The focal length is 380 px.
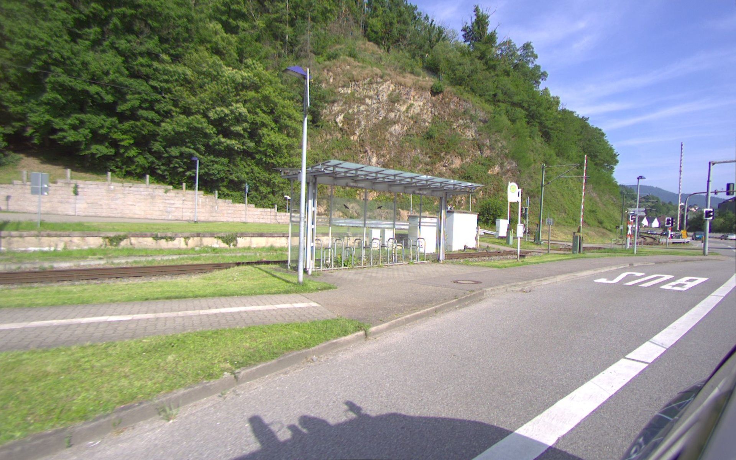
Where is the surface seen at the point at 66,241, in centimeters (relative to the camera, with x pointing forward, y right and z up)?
(1689, -1316, -68)

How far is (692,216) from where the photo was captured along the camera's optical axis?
44.6m

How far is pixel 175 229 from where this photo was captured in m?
20.3

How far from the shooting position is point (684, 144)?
4312 centimetres

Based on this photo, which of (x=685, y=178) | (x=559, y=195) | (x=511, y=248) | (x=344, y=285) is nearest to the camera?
(x=344, y=285)

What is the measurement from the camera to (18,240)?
52.3 feet

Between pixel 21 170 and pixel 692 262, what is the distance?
5043 cm

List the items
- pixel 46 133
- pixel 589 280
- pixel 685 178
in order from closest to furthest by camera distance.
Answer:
pixel 589 280
pixel 46 133
pixel 685 178

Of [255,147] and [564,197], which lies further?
[564,197]

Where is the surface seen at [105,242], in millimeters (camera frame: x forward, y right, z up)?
(17721, -11996, -748)

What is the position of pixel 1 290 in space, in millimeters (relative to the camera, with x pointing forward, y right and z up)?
(9080, -8630, -1496)

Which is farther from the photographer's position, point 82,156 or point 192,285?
point 82,156

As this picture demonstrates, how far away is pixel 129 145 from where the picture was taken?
1456 inches

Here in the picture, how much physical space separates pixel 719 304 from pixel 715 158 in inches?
936

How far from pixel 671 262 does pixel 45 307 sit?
876 inches

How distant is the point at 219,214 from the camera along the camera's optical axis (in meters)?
38.3

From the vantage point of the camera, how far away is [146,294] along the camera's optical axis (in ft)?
22.9

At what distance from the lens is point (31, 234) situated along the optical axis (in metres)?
16.1

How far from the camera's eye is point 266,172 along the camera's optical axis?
42651 millimetres

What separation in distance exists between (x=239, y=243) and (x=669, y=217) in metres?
38.4

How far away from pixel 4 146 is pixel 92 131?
9396 millimetres

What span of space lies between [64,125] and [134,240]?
23.0 m

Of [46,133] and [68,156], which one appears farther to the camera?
[68,156]
